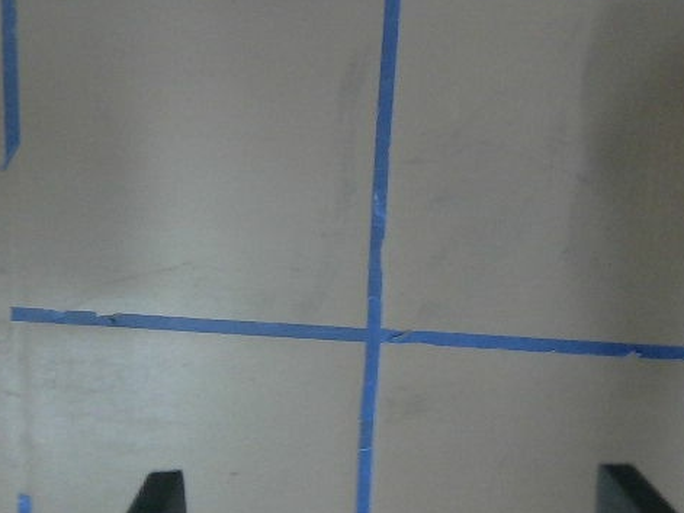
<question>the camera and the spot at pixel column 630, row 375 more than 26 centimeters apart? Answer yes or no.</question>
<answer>yes</answer>
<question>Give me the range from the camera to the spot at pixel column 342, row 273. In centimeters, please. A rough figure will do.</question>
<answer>Roughly 45 centimeters.</answer>
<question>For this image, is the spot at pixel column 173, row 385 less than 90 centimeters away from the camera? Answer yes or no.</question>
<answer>yes</answer>
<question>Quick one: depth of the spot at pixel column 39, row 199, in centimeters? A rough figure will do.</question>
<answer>That's 45 centimeters.</answer>
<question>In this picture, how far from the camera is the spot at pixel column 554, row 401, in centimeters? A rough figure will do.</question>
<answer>Roughly 47 centimeters.</answer>
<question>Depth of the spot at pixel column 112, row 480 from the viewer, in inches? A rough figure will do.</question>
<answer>Roughly 19 inches from the viewpoint.</answer>
